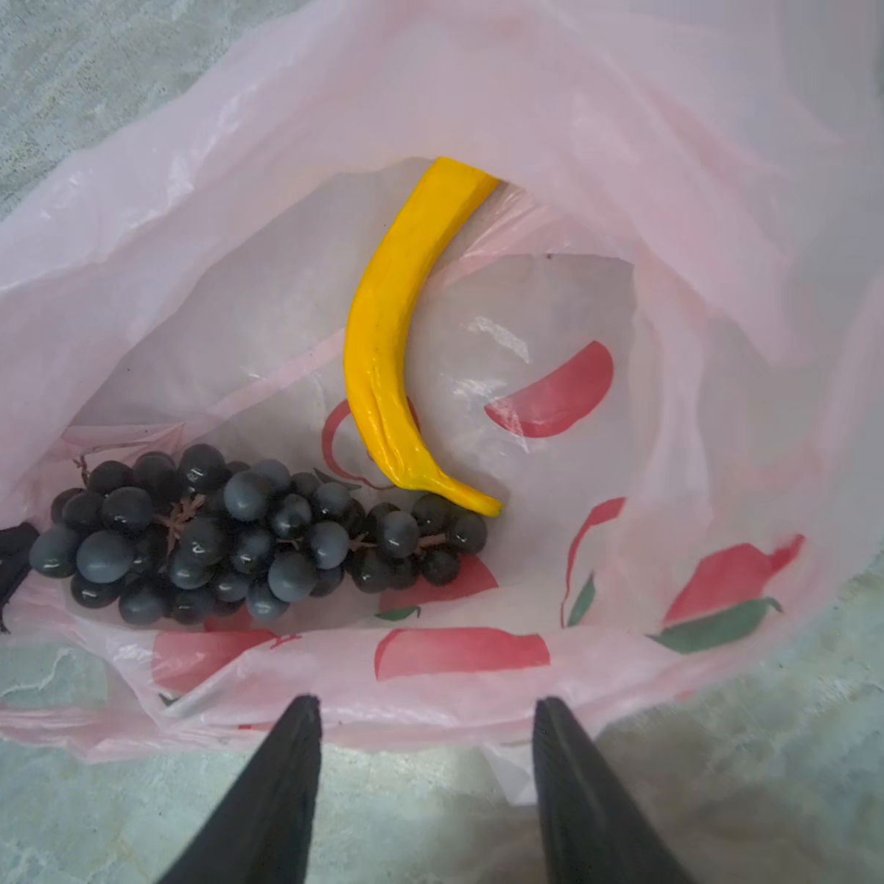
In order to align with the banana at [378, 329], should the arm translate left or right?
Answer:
left
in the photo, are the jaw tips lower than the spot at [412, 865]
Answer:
no
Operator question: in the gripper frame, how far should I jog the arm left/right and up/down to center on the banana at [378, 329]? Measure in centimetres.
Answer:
left: 1.9 / up: 3.0
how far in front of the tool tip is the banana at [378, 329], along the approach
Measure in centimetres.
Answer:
15.7
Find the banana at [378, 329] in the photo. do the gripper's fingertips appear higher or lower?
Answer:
lower
